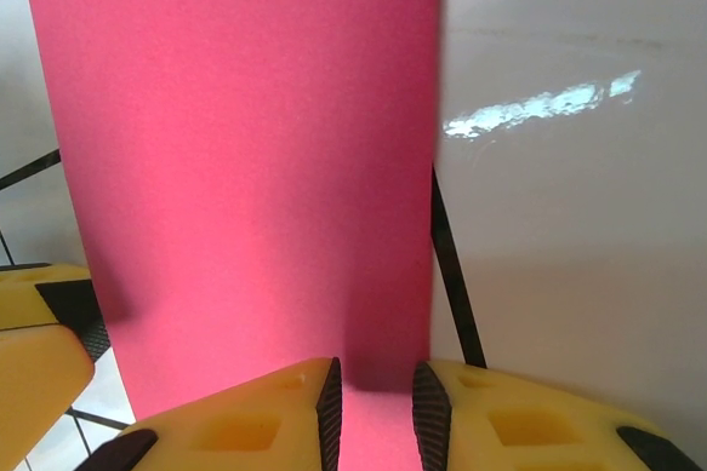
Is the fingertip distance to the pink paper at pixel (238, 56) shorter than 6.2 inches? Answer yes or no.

yes

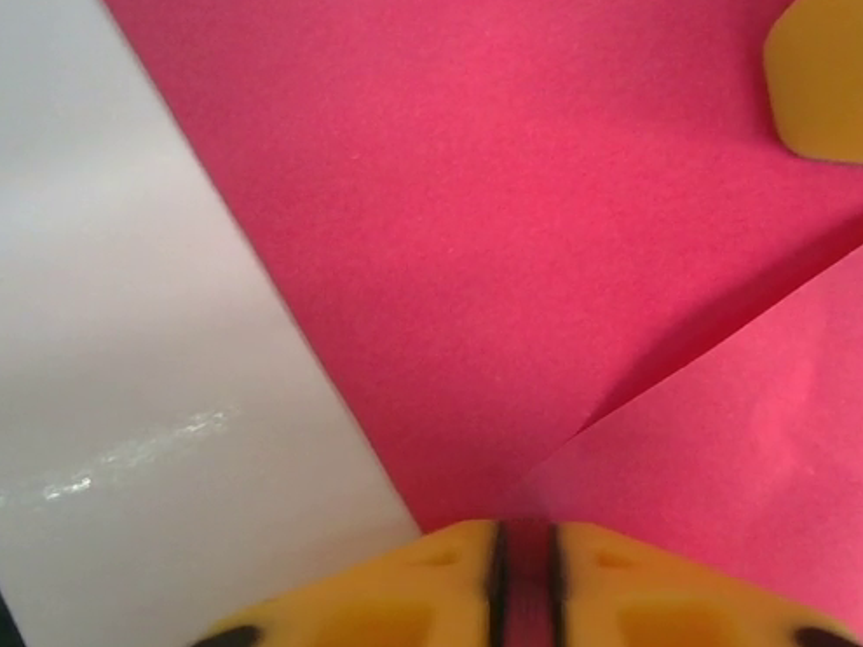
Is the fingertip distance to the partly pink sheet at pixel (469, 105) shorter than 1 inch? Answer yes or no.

no

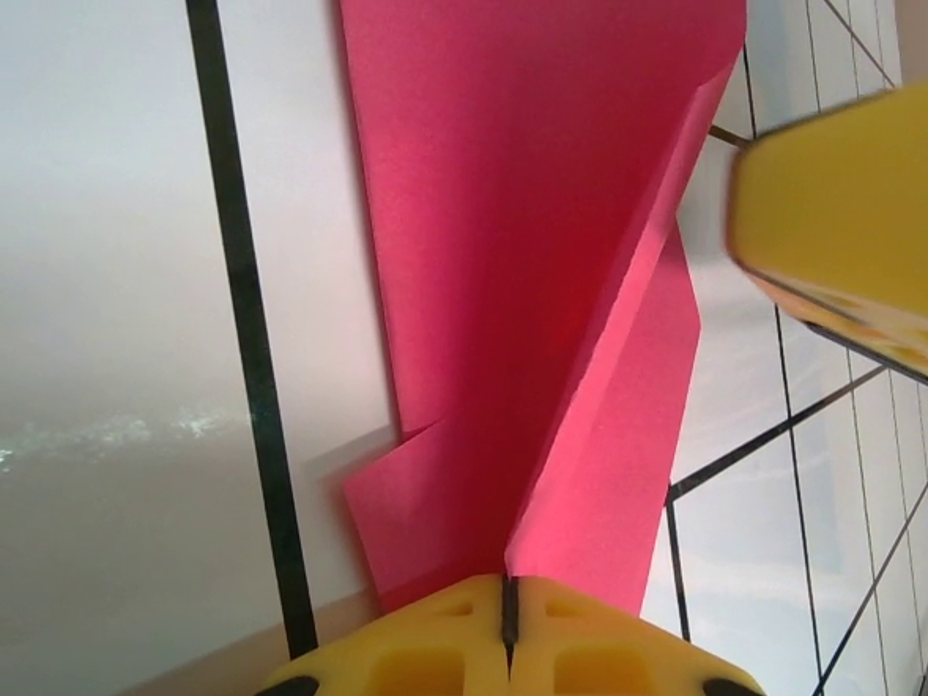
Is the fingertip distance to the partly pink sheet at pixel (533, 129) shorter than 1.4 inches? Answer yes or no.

no

